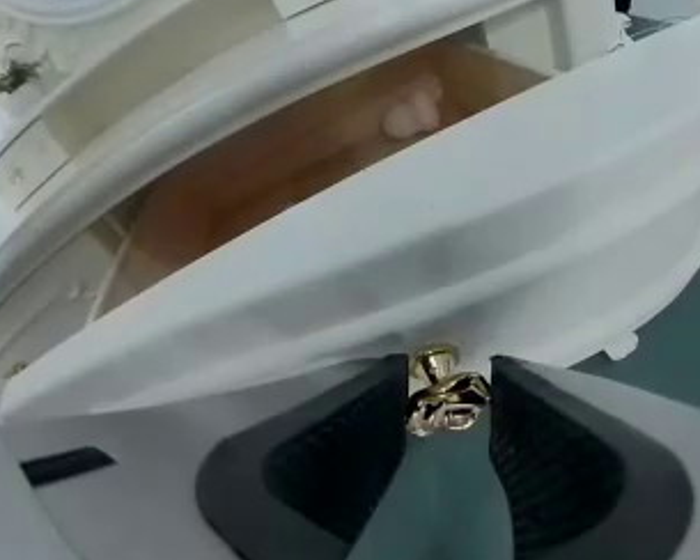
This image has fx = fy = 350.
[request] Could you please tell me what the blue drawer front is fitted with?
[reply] The drawer front is actually white, and it is fitted with a shiny metallic knob.
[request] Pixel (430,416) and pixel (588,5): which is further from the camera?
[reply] pixel (588,5)
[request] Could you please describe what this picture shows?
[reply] A gripper with two dark-padded jaws is positioned around the ornate gold knob of an open white drawer, which has a brownish interior with a small pale pinkish object inside.
